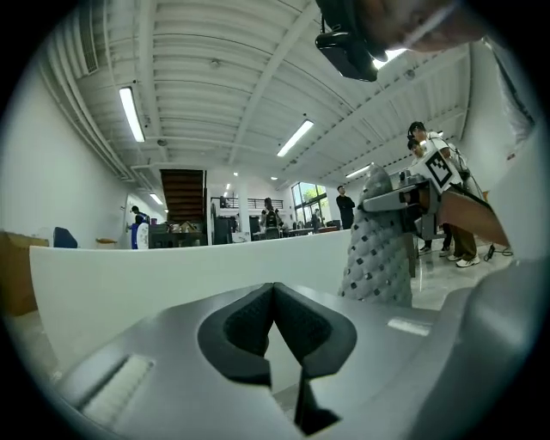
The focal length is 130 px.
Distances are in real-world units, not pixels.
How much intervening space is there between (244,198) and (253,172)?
88.1cm

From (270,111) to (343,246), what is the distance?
261.4 cm

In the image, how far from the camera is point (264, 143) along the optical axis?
2.86 meters

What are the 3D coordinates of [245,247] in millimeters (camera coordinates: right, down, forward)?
(-74, 70, 318)

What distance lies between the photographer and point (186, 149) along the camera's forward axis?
2.51 metres

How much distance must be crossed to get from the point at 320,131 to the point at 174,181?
4127mm

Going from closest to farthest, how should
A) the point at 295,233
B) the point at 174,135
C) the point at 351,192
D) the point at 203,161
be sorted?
the point at 174,135, the point at 203,161, the point at 295,233, the point at 351,192

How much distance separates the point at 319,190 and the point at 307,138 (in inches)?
86.97

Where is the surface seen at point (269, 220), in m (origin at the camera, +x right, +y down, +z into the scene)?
(-0.121, 0.026, 2.863)

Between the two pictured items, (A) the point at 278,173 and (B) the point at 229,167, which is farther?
(A) the point at 278,173

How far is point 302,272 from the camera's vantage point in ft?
1.25

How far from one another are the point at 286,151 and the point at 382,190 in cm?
297.4

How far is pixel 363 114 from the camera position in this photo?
72.26 inches

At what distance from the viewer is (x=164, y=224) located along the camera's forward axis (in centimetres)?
241.0

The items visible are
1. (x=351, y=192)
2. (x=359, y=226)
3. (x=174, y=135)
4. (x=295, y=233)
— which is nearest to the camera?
(x=359, y=226)

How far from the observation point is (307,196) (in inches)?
190.32

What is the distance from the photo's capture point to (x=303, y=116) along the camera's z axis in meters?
2.15

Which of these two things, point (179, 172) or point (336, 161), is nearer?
point (179, 172)

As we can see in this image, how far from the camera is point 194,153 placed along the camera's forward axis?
2719 mm

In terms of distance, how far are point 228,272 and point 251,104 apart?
8.008 ft

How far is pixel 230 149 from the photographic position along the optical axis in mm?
2886

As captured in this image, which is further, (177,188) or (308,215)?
(308,215)

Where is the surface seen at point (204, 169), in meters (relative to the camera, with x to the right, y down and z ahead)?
(-1.947, -1.368, 3.183)
